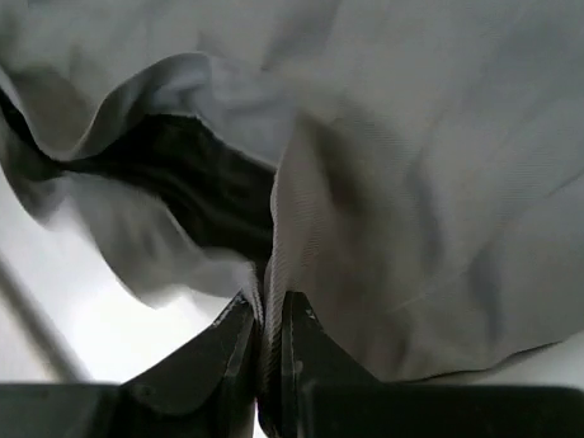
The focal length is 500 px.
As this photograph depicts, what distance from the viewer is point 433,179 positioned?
18.0cm

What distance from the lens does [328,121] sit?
20.0 cm

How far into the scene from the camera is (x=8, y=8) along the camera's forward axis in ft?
1.04

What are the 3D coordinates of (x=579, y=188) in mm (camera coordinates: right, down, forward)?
(93, -10, 160)

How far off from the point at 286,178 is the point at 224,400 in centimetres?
11.2

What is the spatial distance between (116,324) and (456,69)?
10.88 inches

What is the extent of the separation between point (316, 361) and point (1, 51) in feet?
1.02

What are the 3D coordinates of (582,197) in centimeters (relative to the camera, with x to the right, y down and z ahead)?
(9.4, -0.7, 16.0)

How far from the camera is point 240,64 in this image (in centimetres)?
22.7

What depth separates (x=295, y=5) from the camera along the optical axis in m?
0.21

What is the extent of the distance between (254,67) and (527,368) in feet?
0.54

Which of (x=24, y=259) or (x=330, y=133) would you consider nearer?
(x=330, y=133)

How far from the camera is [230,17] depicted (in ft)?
0.76

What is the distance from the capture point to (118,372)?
34.6 centimetres

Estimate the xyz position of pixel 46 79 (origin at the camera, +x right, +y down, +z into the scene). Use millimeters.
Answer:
(-141, -80, 288)

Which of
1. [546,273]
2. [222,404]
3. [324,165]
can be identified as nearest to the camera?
[222,404]

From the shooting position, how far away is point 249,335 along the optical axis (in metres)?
0.10

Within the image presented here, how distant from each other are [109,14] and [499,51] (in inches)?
8.12

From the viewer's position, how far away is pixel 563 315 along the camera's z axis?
0.16 metres

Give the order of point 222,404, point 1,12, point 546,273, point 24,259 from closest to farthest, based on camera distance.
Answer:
point 222,404
point 546,273
point 1,12
point 24,259

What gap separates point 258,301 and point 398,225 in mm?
76

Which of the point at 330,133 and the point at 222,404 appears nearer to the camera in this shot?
the point at 222,404

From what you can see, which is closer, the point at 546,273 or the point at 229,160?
the point at 546,273
